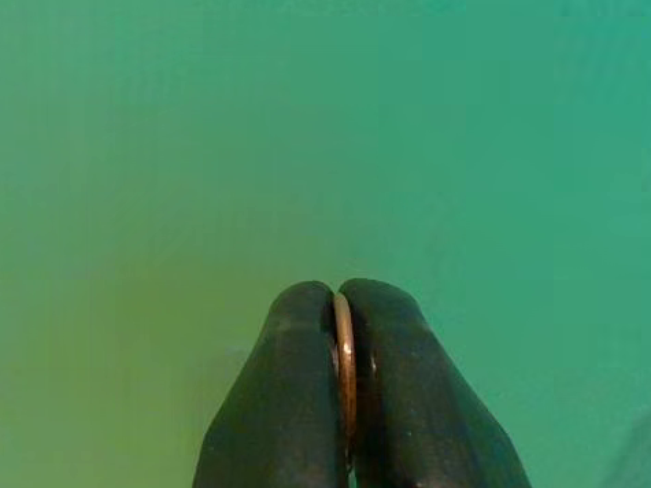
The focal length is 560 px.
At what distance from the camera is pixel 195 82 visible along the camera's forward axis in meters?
0.10

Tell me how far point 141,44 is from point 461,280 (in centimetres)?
7.5

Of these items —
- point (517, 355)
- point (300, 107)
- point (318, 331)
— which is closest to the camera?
point (318, 331)

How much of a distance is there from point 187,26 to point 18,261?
6.2 cm

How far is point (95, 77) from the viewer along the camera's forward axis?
9.9 centimetres

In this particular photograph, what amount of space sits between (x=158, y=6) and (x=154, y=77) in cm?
1.2

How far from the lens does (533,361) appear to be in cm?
12.2

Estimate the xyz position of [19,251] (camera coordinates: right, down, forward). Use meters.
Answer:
(-0.065, 0.002, 0.114)

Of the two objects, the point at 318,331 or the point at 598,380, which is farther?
the point at 598,380

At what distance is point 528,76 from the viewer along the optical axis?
0.324 ft

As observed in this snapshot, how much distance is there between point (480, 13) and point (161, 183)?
0.212ft

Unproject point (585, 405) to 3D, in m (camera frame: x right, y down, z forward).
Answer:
(0.058, 0.036, 0.126)

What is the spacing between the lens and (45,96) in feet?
0.33

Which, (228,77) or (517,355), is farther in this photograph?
(517,355)

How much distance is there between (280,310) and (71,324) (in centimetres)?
5.9

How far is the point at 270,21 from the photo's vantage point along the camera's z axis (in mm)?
95

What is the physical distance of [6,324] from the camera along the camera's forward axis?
122mm

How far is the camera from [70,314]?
0.395ft

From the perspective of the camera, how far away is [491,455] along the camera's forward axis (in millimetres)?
63

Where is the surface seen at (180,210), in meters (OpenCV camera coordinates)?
(-0.029, -0.007, 0.110)

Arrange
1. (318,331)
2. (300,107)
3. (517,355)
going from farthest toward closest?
(517,355) → (300,107) → (318,331)

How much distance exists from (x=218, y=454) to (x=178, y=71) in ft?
0.22
